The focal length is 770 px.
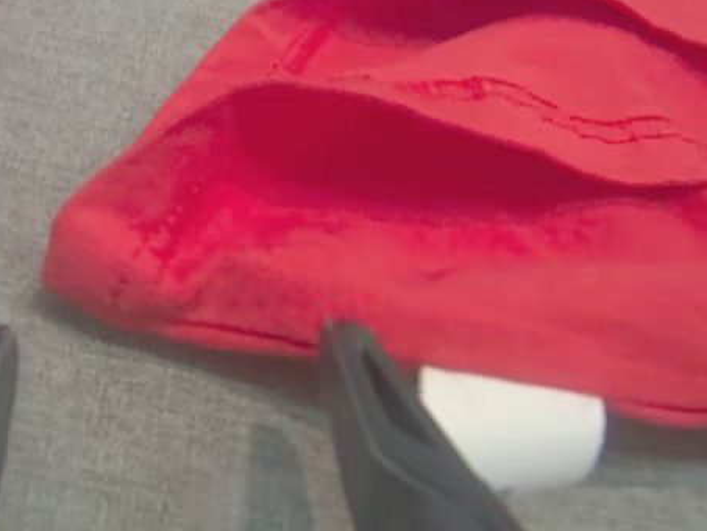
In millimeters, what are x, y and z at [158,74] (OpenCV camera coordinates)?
(-39, -39, 152)

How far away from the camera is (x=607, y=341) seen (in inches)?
4.76

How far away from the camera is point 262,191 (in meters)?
0.13

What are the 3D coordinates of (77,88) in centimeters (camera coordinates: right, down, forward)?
(-5.3, -3.4, 14.1)

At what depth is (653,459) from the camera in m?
0.14

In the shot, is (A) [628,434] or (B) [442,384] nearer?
(B) [442,384]

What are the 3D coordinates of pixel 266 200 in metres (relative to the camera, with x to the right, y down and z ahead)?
(-0.015, -0.011, 0.130)

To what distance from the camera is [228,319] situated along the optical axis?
11.3cm

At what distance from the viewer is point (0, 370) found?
8.6cm

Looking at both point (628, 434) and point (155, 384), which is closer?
point (155, 384)

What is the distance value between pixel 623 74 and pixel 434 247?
72mm

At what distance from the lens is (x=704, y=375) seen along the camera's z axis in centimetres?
12.7

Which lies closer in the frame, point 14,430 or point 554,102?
point 14,430

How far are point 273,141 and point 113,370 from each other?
45mm

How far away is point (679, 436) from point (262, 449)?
0.08 m

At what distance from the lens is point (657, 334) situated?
4.85 inches

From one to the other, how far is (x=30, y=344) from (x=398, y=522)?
0.06 metres

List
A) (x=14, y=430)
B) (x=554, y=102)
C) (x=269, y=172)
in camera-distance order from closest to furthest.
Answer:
(x=14, y=430)
(x=269, y=172)
(x=554, y=102)

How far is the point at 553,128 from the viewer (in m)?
0.15

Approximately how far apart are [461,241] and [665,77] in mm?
80

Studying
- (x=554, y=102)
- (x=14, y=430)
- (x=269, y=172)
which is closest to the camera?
(x=14, y=430)

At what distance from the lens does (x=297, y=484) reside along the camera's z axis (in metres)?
0.12
